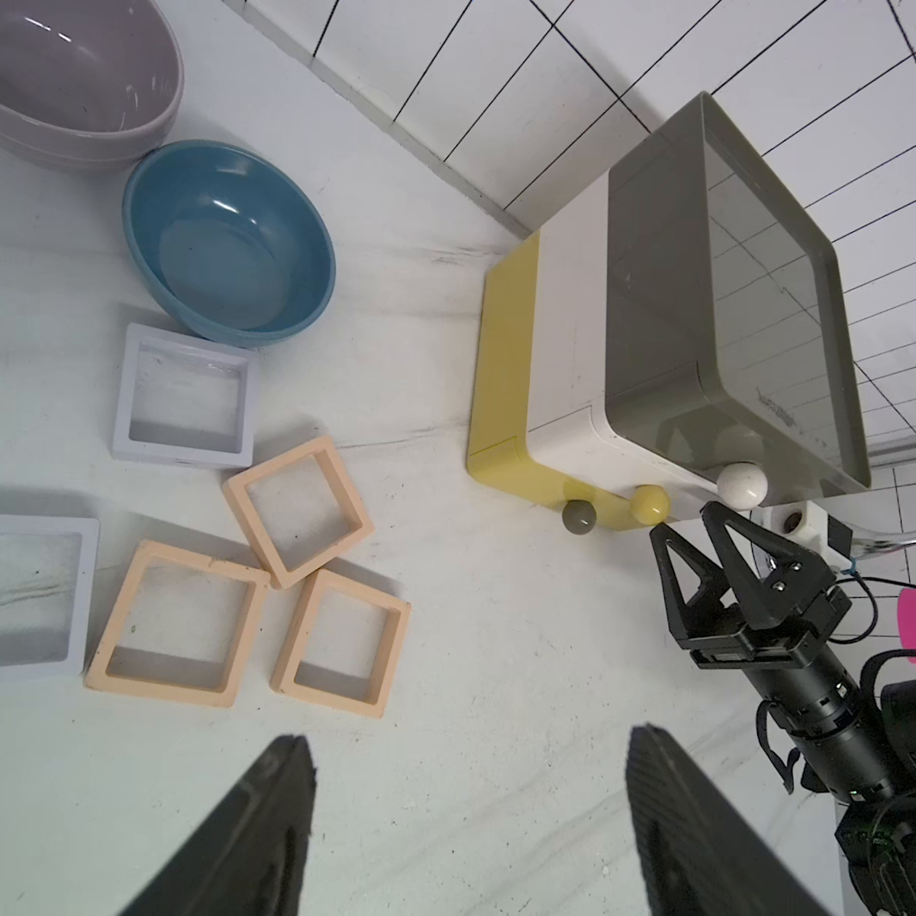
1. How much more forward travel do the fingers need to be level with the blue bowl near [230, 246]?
11.7 inches
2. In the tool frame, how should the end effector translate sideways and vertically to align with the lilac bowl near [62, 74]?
8.8 inches left, 5.5 inches up
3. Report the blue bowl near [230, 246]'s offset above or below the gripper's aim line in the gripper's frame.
2.1 inches up
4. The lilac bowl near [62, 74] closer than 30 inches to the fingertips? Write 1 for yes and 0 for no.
1
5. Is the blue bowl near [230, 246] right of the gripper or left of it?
left
